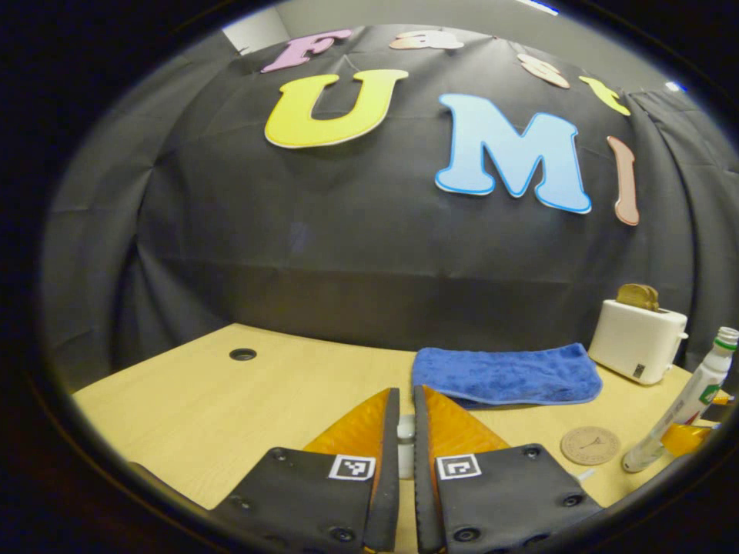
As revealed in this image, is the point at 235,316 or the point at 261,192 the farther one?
the point at 235,316

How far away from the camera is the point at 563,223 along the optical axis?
432 millimetres

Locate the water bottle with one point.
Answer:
(683, 404)

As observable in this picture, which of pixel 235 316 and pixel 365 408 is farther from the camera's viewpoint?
pixel 235 316

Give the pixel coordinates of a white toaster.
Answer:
(637, 338)

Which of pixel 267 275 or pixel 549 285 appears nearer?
pixel 549 285

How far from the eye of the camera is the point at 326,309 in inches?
22.41

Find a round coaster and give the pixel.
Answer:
(590, 445)

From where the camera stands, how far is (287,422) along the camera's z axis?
26.2 centimetres

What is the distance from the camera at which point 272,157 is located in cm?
52.4

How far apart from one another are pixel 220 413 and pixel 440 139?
704 mm

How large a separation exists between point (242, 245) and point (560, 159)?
2.711ft

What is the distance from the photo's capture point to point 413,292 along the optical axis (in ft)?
1.72

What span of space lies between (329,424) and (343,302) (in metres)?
0.33

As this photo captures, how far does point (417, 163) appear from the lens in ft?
1.59

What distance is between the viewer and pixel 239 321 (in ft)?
2.07

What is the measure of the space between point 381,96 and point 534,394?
2.587 feet

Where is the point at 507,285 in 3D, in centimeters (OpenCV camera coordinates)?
(30.0, 1.9, 48.5)

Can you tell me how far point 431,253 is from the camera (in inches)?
19.91

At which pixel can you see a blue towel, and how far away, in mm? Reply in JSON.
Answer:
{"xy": [506, 375], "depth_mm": 343}

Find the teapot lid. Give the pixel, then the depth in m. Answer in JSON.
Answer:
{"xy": [406, 442], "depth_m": 0.080}

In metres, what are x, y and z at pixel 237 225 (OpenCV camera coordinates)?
(-0.346, -0.149, 0.567)
